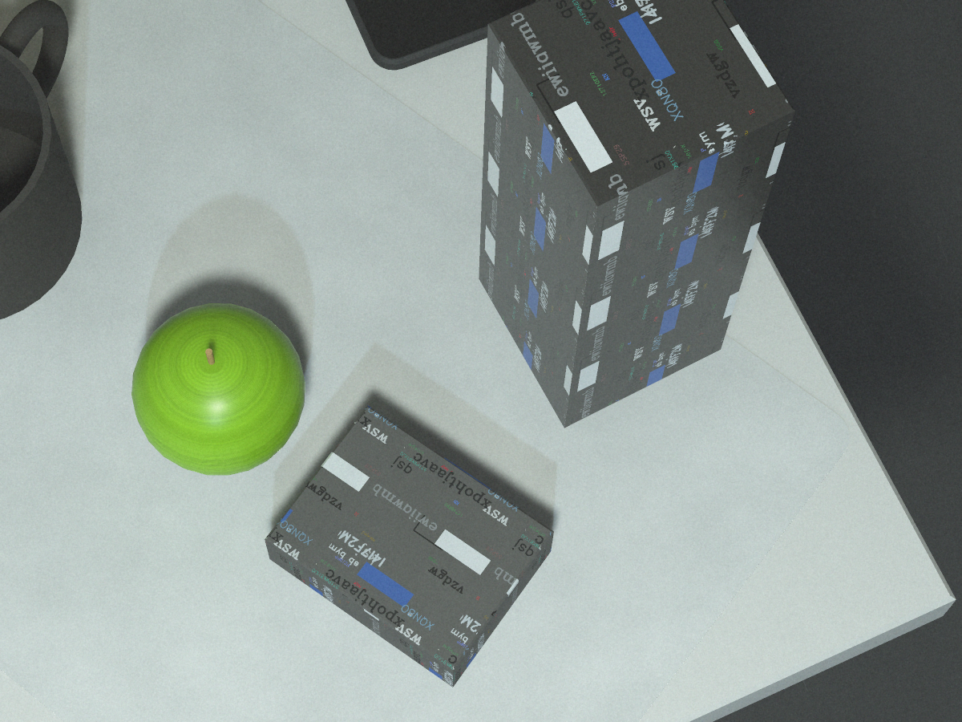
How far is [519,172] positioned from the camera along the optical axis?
2.563 feet

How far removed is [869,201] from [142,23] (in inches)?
34.16

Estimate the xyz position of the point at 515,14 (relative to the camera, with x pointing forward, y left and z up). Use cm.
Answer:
(73.1, -1.1, 10.8)

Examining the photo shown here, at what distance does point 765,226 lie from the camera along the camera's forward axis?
1.712m

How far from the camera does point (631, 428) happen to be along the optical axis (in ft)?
2.971

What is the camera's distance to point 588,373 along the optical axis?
0.857m

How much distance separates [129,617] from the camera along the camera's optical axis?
87.7cm

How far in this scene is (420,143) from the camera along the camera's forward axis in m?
0.947

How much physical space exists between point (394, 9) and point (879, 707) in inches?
31.31

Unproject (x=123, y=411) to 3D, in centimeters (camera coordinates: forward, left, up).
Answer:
(90.5, 13.8, -1.9)

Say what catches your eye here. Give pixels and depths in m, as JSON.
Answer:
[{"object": "box", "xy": [410, 545], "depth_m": 0.858}]

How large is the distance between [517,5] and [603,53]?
0.241 metres

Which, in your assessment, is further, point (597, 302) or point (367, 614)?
point (367, 614)

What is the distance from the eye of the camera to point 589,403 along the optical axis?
89.3 centimetres

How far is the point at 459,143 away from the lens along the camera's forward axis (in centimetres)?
94.8

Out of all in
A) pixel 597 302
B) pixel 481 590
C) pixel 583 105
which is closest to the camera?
pixel 583 105

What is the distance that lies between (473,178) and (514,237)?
11.3cm

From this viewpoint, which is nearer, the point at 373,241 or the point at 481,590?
the point at 481,590
